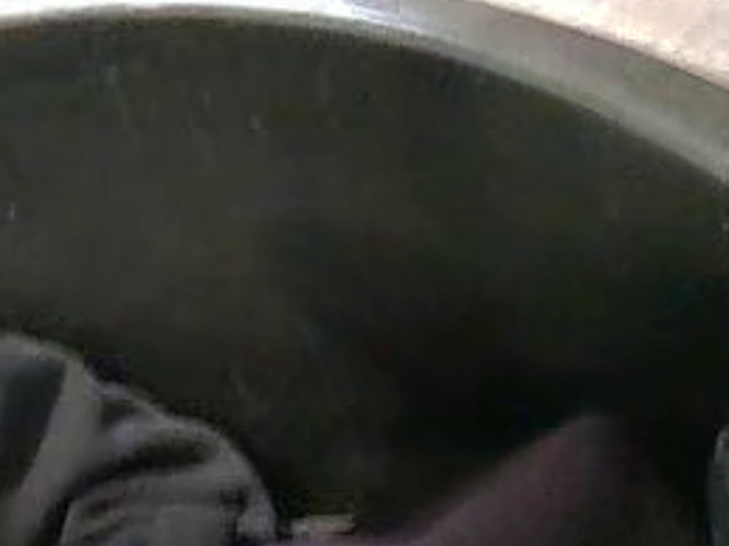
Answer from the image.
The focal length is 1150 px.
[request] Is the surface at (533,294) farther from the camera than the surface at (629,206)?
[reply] yep
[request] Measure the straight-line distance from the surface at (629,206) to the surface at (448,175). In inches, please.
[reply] 1.0
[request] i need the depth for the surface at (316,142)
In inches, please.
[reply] 6.0
